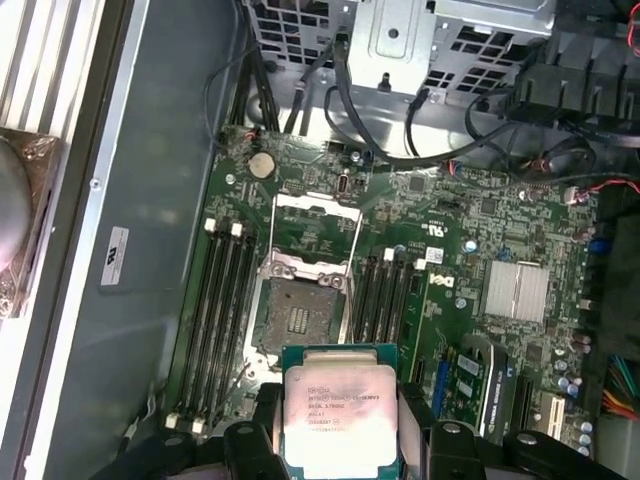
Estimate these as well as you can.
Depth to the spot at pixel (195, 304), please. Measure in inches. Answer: 12.1
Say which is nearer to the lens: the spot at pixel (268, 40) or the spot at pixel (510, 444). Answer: spot at pixel (510, 444)
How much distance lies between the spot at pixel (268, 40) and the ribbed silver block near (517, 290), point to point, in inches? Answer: 10.5
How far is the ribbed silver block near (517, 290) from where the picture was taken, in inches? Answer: 11.5
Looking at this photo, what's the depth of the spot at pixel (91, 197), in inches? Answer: 6.5
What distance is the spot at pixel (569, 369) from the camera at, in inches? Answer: 11.9
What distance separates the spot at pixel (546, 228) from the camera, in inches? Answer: 12.1
